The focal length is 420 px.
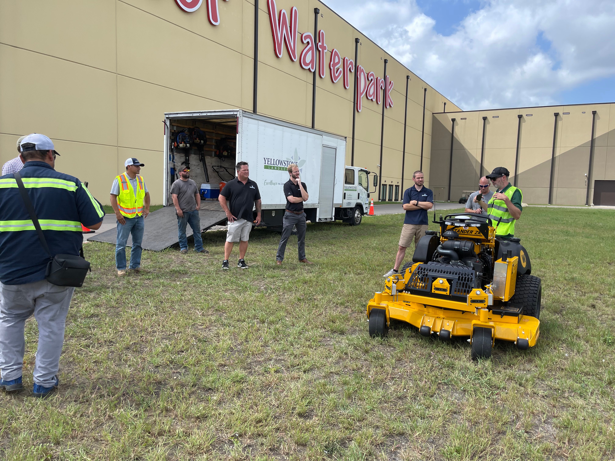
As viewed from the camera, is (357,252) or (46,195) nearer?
(46,195)

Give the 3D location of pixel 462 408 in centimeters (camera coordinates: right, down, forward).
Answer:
(112, 129, 303)

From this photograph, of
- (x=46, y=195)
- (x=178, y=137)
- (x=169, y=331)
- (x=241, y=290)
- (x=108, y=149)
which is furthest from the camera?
(x=108, y=149)

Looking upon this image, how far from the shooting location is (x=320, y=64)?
26953 mm

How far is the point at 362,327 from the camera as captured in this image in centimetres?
468

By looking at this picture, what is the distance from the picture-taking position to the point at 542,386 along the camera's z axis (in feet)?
11.1

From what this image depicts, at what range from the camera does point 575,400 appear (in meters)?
3.15

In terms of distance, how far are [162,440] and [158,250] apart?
21.9 ft

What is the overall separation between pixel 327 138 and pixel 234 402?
35.8 ft

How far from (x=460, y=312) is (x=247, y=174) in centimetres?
446

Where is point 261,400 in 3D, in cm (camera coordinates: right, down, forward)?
(-33, 123, 303)

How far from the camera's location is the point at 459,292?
154 inches

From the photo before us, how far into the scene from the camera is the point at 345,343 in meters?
4.21

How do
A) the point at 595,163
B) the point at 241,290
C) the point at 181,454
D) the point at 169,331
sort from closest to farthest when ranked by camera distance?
the point at 181,454 < the point at 169,331 < the point at 241,290 < the point at 595,163

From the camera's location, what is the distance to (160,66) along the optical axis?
1727cm

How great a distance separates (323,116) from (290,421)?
26.7 metres

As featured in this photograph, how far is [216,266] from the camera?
7.59 meters

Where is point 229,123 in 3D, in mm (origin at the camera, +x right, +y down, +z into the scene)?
(-2289, -3133, 12227)

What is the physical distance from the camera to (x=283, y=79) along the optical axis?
23.7m

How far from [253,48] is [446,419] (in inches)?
852

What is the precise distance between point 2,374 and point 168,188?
8.34 m

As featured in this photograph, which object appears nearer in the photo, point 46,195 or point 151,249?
point 46,195

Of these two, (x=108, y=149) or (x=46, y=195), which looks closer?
(x=46, y=195)
